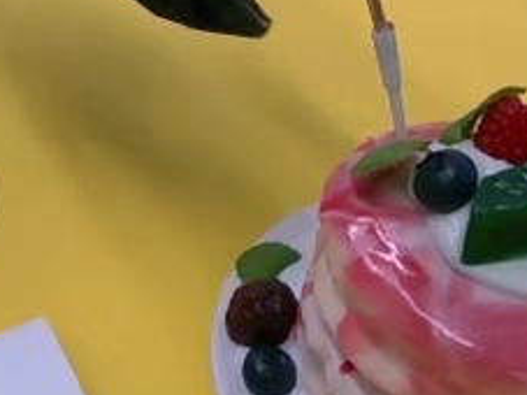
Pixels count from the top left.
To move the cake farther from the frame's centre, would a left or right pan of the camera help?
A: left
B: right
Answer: A: left
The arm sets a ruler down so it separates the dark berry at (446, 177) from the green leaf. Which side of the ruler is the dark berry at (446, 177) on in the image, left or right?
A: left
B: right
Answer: B: right
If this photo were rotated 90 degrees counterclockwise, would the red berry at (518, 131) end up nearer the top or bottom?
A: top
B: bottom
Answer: A: top
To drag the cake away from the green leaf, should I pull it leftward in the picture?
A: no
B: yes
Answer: A: no
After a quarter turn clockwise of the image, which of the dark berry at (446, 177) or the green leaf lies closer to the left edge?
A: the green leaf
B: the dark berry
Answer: A: the green leaf
